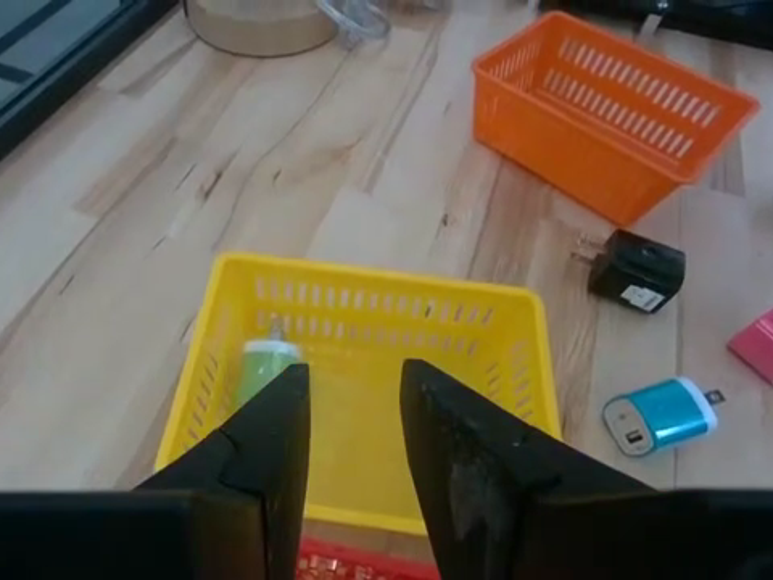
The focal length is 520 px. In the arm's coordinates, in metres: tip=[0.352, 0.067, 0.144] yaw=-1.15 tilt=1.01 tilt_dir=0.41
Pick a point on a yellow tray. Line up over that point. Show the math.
Yellow tray: pixel (501, 323)
Where the gripper would land: (337, 512)
Error right in the picture ≈ 0.082 m
Error up in the picture ≈ 0.091 m
Picture right, in the arm's axes = (cos(yaw), sin(yaw)) = (cos(-1.15), sin(-1.15)) = (0.408, -0.913)
Picture up, in the arm's axes = (-sin(yaw), cos(yaw)) = (0.913, 0.408)
Move = error right × picture right + error up × picture up = 0.082 × (0.408, -0.913) + 0.091 × (0.913, 0.408) = (0.117, -0.038) m
Goal = tip + move = (0.352, 0.067) + (0.117, -0.038) = (0.469, 0.029) m
Length of the move = √(0.117² + (-0.038)²) = 0.123 m
Lined up to begin with (within 0.02 m)? 0.123 ≥ 0.02, so no
